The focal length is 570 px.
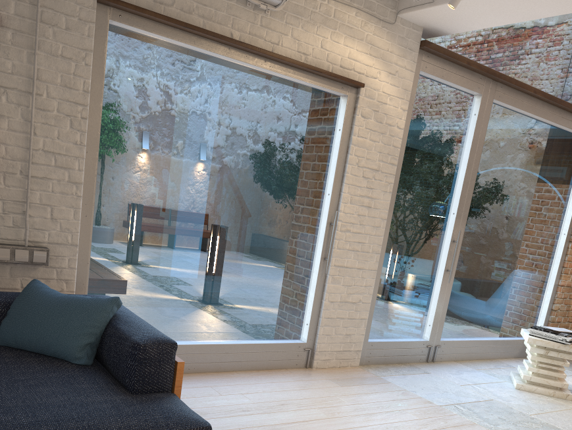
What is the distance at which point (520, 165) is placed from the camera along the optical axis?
614 centimetres

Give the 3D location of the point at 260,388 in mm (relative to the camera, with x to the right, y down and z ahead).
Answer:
(-188, 1249, 4034)

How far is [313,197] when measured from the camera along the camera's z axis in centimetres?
469

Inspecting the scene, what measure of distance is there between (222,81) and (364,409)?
8.10 feet

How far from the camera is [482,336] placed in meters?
6.19

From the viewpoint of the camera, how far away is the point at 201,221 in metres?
4.16

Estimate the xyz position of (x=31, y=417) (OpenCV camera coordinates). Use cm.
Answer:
(-96, 75, 205)

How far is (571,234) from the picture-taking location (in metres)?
6.75

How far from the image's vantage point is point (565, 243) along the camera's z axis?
6722mm

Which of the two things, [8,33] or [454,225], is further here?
[454,225]

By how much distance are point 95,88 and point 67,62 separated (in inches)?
8.0

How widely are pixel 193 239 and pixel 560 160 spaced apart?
14.5ft

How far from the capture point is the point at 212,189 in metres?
4.19

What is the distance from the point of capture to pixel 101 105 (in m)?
3.65

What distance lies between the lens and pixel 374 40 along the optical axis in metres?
4.73

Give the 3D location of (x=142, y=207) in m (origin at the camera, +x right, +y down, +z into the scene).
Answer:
(-0.95, -0.04, 3.91)

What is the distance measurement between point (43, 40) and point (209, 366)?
234 centimetres

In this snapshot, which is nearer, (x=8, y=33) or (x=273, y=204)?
(x=8, y=33)

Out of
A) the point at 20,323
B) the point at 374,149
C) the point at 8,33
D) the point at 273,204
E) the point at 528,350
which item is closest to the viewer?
the point at 20,323

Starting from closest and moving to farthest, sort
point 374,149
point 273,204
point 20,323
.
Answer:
point 20,323 → point 273,204 → point 374,149

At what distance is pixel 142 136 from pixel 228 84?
72 centimetres

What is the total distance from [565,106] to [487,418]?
11.6 feet
